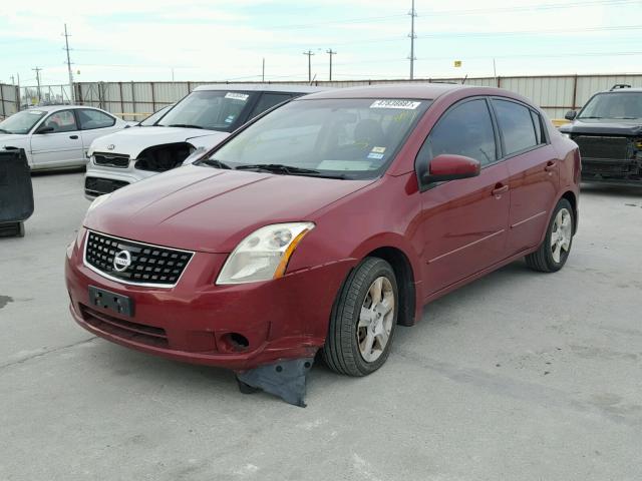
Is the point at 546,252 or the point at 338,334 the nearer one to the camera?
the point at 338,334

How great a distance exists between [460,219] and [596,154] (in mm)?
7746

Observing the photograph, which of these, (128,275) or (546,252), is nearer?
(128,275)

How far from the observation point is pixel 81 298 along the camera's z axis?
12.3 ft

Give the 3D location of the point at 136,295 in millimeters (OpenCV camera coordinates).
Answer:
(-917, 272, 3398)

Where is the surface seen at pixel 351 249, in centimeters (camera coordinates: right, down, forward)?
(16, 4, 358)

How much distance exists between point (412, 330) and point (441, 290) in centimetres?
39

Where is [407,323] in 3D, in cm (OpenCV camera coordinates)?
(54, 51, 423)

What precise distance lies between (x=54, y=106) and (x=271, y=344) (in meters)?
12.2

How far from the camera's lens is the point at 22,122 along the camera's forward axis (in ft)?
45.0

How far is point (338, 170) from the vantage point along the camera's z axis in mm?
4145

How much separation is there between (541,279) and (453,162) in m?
2.38

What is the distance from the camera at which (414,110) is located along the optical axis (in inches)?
177

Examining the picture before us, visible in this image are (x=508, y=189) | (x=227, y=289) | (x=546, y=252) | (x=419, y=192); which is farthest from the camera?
(x=546, y=252)

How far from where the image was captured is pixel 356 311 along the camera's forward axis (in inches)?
143

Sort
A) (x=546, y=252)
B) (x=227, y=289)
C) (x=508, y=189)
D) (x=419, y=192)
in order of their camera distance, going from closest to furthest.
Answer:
(x=227, y=289)
(x=419, y=192)
(x=508, y=189)
(x=546, y=252)

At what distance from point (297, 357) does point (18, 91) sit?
30237mm

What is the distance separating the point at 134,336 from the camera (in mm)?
3576

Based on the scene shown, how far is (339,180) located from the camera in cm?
397

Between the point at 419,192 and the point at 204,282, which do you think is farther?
the point at 419,192

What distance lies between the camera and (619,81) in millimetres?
24125

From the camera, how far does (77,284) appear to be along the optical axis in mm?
3773

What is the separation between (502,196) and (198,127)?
5156 millimetres
